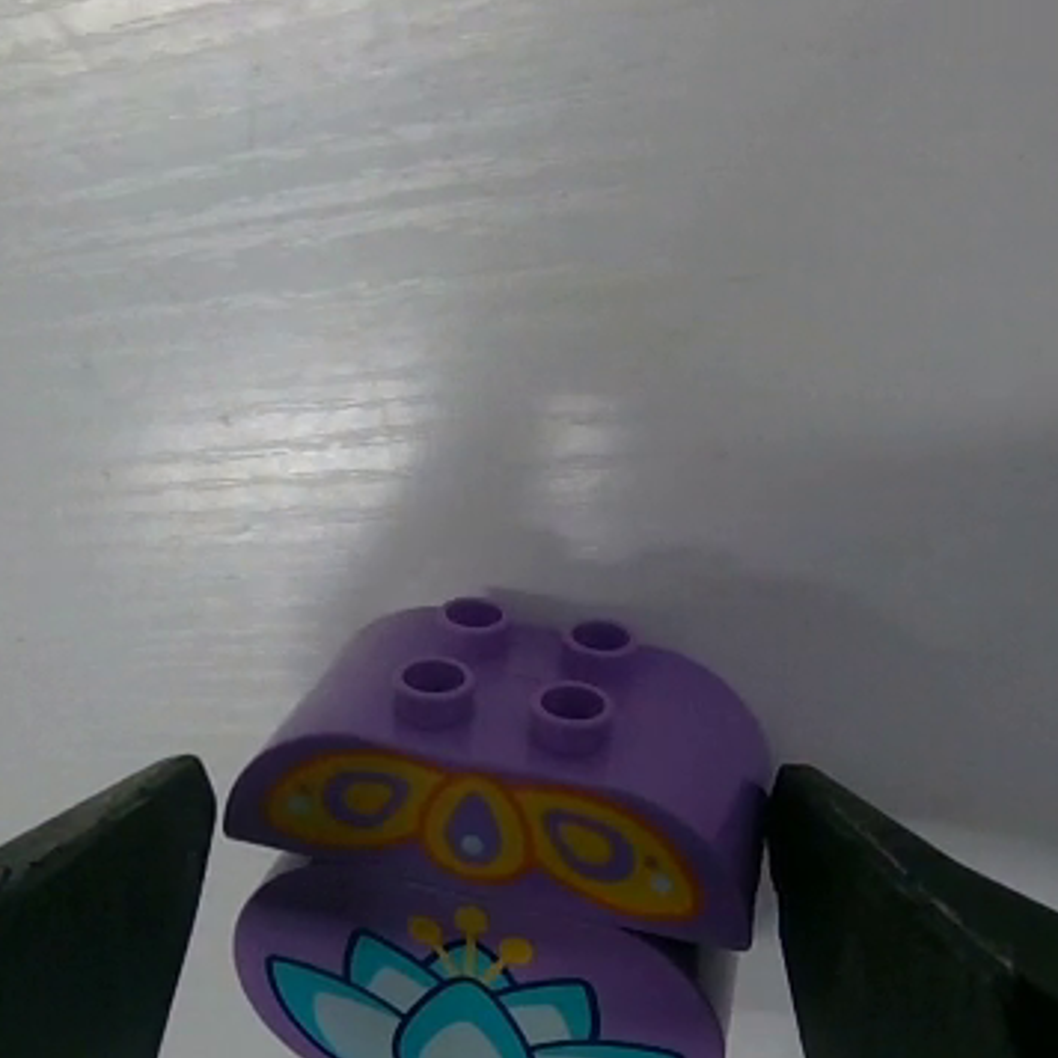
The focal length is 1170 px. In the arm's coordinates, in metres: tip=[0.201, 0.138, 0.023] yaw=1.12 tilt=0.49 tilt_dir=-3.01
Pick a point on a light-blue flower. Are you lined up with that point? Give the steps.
Light-blue flower: pixel (474, 1026)
Where the gripper would land: (482, 792)
Offset right in the picture ≈ 0.007 m
Offset up in the picture ≈ -0.014 m
Picture right, in the arm's axes = (cos(yaw), sin(yaw)) = (cos(1.12), sin(1.12)) = (0.436, 0.900)
Picture up, in the arm's axes = (-sin(yaw), cos(yaw)) = (-0.900, 0.436)
Move = offset right × picture right + offset up × picture up = 0.007 × (0.436, 0.900) + (-0.014) × (-0.900, 0.436) = (0.016, 0.000) m
Goal = tip + move = (0.201, 0.138) + (0.016, 0.000) = (0.217, 0.138) m
Length of the move = √(0.016² + 0.000²) = 0.016 m
Lined up (within 0.02 m)? 0.016 < 0.02, so yes
